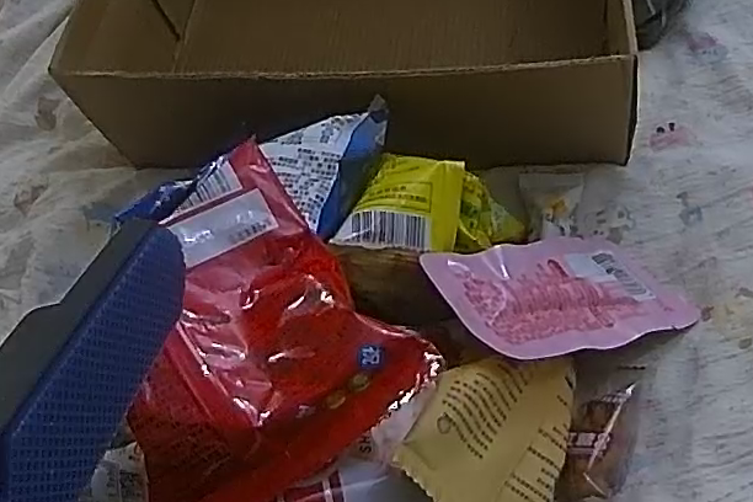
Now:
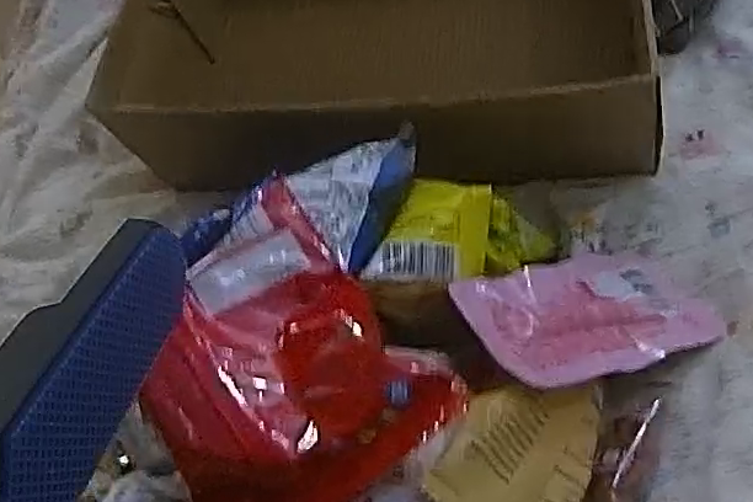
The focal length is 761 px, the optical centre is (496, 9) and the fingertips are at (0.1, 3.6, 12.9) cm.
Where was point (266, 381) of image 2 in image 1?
[229, 344]
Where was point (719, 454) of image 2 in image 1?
[696, 440]
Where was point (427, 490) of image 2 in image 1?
[397, 463]
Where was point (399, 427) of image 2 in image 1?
[370, 393]
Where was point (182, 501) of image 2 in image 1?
[135, 474]
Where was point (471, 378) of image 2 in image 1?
[443, 350]
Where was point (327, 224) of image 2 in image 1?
[296, 190]
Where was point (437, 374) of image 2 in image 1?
[411, 339]
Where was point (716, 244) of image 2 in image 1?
[689, 232]
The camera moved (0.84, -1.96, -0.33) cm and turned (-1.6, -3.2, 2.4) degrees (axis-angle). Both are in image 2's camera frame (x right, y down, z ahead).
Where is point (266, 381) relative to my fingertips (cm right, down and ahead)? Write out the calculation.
Same point in image 1: (229, 344)
Lens distortion: too large to triangulate
Depth by eye ≈ 20.3 cm
Right of the camera ≈ -7.0 cm
Down from the camera ≈ 11.3 cm
From the fingertips = (right, down, depth) - fingertips = (-7.0, 11.3, 20.3) - (0.1, 3.6, 12.9) = (-7.1, 7.7, 7.4) cm
Between the fingers? no
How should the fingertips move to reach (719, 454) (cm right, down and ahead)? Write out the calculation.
Same point in image 1: (696, 440)
Lens distortion: too large to triangulate
Depth by eye ≈ 22.7 cm
Right of the camera ≈ 7.9 cm
Down from the camera ≈ 15.7 cm
From the fingertips = (right, down, depth) - fingertips = (7.9, 15.7, 22.7) - (0.1, 3.6, 12.9) = (7.8, 12.1, 9.8) cm
Between the fingers? no
